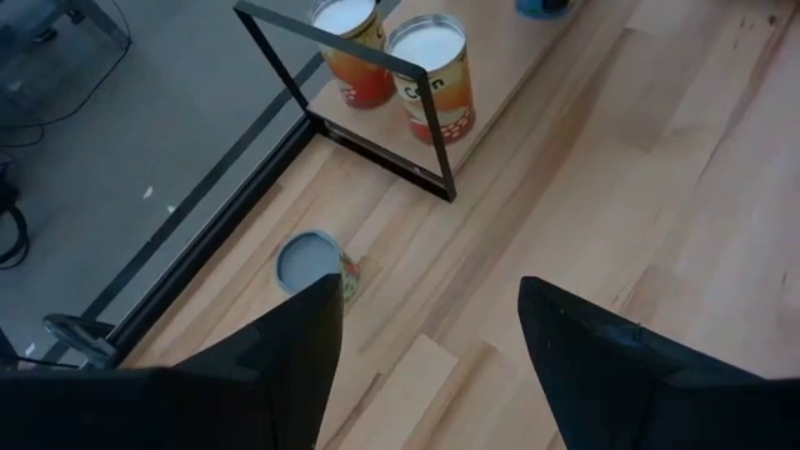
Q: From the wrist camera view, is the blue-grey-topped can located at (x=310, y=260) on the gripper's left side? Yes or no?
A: Yes
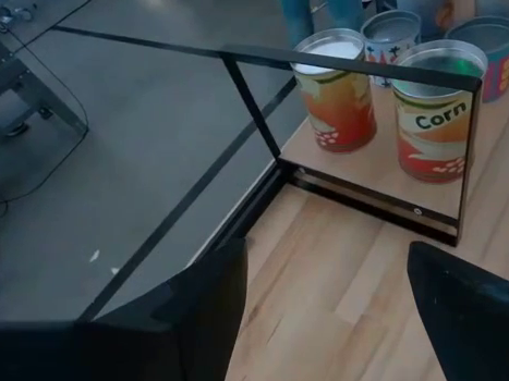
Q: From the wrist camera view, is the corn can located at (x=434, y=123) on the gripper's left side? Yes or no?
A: No
